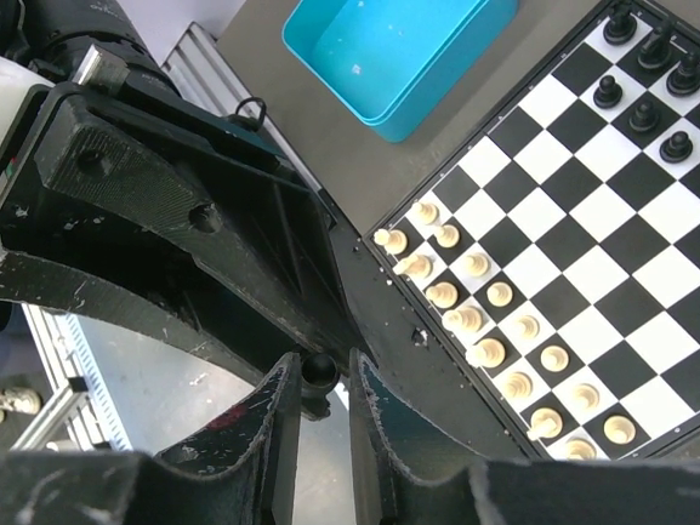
To set a cup down right next to the board at x=602, y=233, which side of the image should it go on, right or left?
1: right
2: left
1
If the right side of the image is trimmed away right up to the gripper, is the black pawn at x=678, y=148 removed?
1: no
2: yes
2
